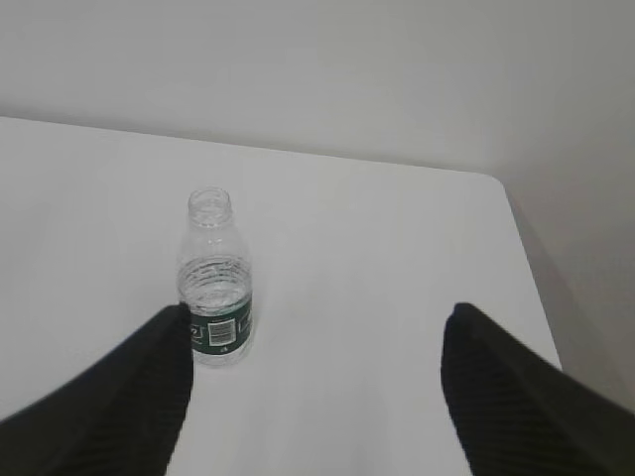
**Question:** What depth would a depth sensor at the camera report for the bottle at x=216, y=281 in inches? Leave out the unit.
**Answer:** 14.5

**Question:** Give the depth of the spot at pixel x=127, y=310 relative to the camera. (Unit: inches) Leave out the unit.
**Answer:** 18.6

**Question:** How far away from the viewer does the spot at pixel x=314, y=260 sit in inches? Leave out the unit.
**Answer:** 21.4

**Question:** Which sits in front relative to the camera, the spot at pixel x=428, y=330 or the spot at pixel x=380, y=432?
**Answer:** spot at pixel x=380, y=432

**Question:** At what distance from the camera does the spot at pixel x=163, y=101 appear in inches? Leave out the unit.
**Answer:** 27.4

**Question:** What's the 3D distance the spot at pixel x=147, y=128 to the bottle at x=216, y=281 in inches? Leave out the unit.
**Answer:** 17.5

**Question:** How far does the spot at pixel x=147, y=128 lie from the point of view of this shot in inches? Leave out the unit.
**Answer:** 28.8

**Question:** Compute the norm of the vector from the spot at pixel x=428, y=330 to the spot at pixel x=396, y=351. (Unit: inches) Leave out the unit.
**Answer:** 1.7

